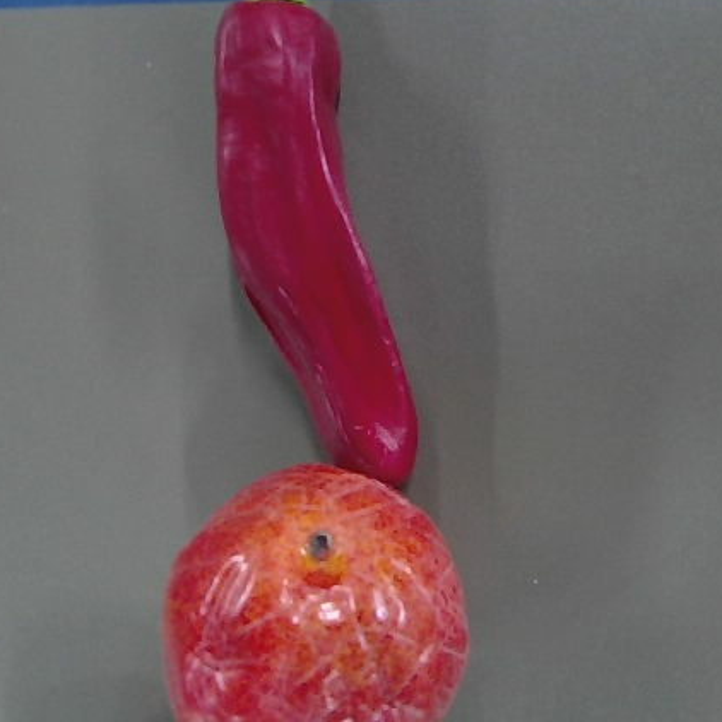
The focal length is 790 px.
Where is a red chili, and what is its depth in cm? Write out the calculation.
Position in the image: (300, 255)
Edges: (223, 218), (347, 192)
Apparent span = √((347 - 223)² + (218 - 192)²) = 127 px
Physical span ≈ 3.3 cm
Distance from the camera = focal length · physical span / apparent span = 790 · 3.3 / 127 = 20.5 cm
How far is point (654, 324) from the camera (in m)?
0.228
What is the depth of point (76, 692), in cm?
26.5
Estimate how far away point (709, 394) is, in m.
0.227
